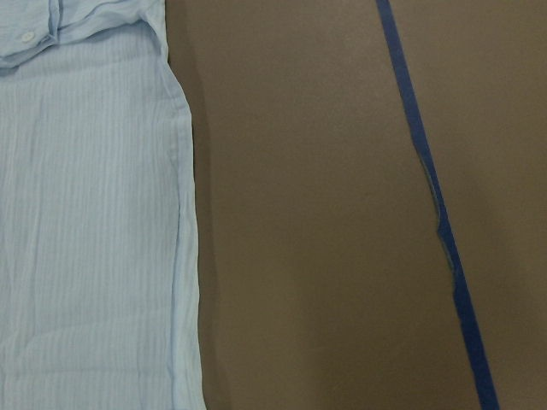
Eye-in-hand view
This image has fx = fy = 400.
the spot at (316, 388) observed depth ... 244 millimetres
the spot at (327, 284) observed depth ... 260 millimetres
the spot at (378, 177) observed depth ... 273 millimetres
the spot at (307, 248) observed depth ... 268 millimetres
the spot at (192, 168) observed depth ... 297 millimetres
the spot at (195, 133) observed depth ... 308 millimetres
